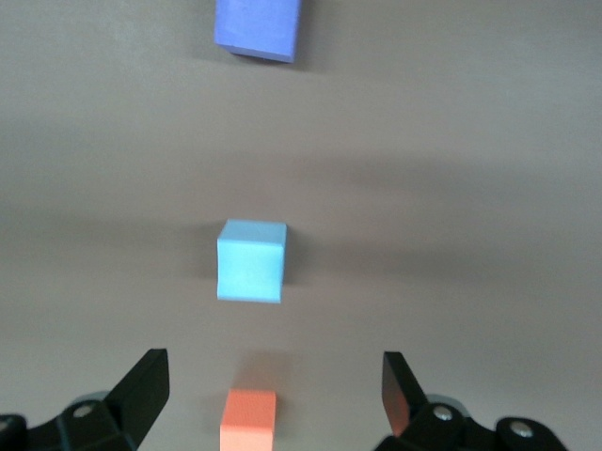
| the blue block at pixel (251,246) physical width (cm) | 6.1 |
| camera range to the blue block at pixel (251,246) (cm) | 33.2 |
